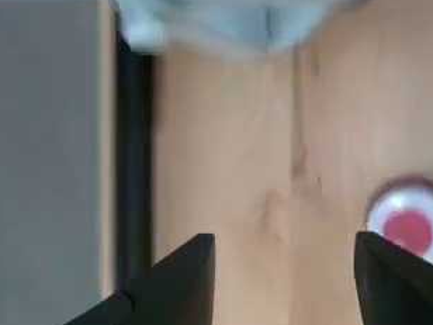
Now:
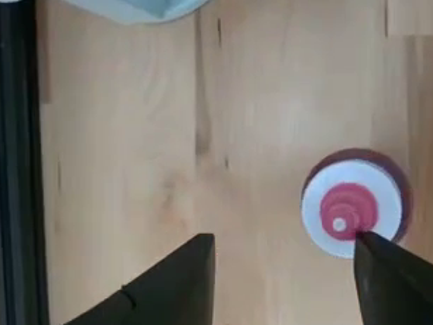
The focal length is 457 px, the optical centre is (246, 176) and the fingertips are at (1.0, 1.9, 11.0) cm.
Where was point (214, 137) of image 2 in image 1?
[309, 159]
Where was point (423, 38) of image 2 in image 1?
out of view
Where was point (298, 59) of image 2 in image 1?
[390, 89]
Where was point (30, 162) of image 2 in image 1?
[145, 183]
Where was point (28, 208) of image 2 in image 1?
[143, 225]
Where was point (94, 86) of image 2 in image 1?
[203, 115]
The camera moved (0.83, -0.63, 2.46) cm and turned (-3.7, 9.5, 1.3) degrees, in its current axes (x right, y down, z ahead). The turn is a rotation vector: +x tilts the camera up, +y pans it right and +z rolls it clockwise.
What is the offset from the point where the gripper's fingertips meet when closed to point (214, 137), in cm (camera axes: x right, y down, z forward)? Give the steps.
Match in image 1: (309, 159)
Lens distortion: small
Without the rotation = (309, 159) rotated by (3.7, -9.5, -1.3) degrees = (232, 129)
Shift in x = 232 - 214 = 18 px
Pixels from centre = 232 - 246 = -14 px
Depth = (focal length · move right - pixels from centre · move ahead) / shift = (457 · 0.83 - (-14) · 2.46) / 18 = (379.31 - (-34.44)) / 18 = 413.75 / 18 = 23.0 cm
Right of the camera = (x - centre x) · depth / focal length = (214 - 246) · 23.0 / 457 = -1.6 cm
Down from the camera = (y - centre y) · depth / focal length = (137 - 176) · 23.0 / 457 = -2.0 cm
Offset = (right, down, depth) - fingertips = (-1.6, -2.0, 23.0) - (1.0, 1.9, 11.0) = (-2.6, -3.9, 12.0) cm
Would the fingertips close on that exact spot? no
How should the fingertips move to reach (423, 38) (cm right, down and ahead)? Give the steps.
Match in image 1: out of view, so can't triangulate
Estimated depth ≈ 20.2 cm
Right of the camera = (x - centre x) · depth / focal length = (423 - 246) · 20.2 / 457 = 7.8 cm
Down from the camera = (y - centre y) · depth / focal length = (38 - 176) · 20.2 / 457 = -6.1 cm
Offset = (right, down, depth) - fingertips = (7.8, -6.1, 20.2) - (1.0, 1.9, 11.0) = (6.8, -8.0, 9.2) cm
Would the fingertips close on that exact spot? no
